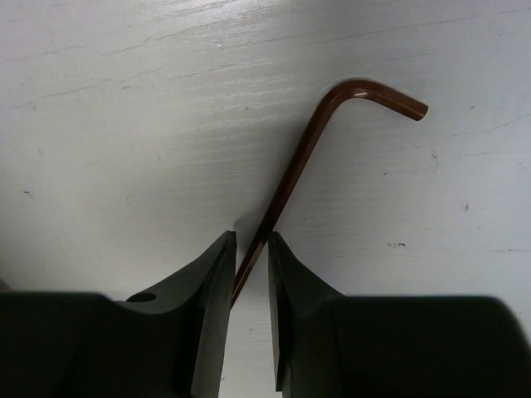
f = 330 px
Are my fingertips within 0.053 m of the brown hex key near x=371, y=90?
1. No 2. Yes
1
